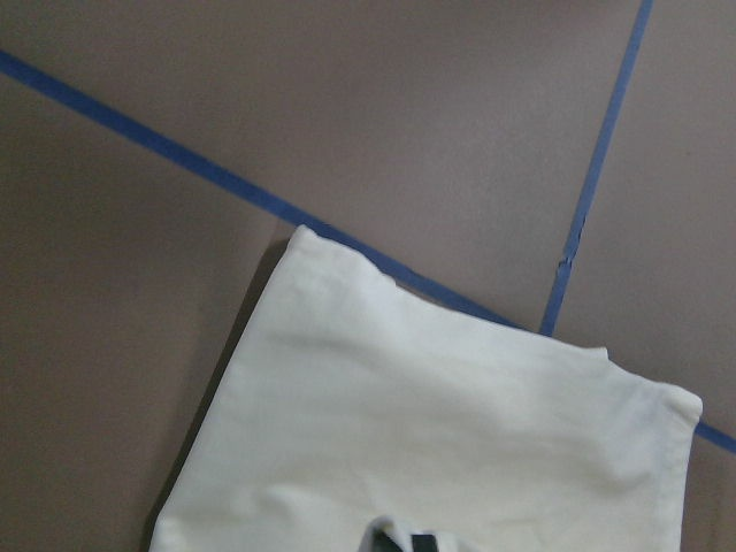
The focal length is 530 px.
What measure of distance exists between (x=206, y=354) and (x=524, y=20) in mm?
292

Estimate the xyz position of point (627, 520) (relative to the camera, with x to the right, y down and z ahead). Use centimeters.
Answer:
(15.5, 14.5, 31.9)

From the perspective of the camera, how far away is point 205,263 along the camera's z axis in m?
0.265

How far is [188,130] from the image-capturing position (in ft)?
0.893

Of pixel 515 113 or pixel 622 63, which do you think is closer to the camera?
pixel 515 113

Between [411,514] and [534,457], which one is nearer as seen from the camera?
[411,514]

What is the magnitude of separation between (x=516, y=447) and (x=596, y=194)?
0.172 m

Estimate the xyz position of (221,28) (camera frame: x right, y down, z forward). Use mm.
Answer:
(-79, -134, 285)

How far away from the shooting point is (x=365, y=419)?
273 mm

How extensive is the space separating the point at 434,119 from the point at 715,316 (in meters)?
0.241

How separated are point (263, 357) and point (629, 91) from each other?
12.21 inches

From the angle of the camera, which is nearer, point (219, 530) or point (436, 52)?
point (219, 530)

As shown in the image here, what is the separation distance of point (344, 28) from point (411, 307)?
0.166 m

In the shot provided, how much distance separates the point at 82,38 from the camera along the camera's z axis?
0.262 m

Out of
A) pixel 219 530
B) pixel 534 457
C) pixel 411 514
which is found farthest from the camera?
pixel 534 457

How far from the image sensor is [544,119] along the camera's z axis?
1.137 ft

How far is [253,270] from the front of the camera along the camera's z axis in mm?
272

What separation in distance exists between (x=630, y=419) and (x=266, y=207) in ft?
0.834

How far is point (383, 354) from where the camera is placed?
0.931ft

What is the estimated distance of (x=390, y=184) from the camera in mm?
304

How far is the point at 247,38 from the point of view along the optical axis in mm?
289

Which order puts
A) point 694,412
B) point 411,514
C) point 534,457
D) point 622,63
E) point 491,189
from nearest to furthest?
1. point 411,514
2. point 534,457
3. point 491,189
4. point 694,412
5. point 622,63

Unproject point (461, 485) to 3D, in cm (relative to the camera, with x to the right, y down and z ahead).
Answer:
(5.0, 11.1, 28.8)
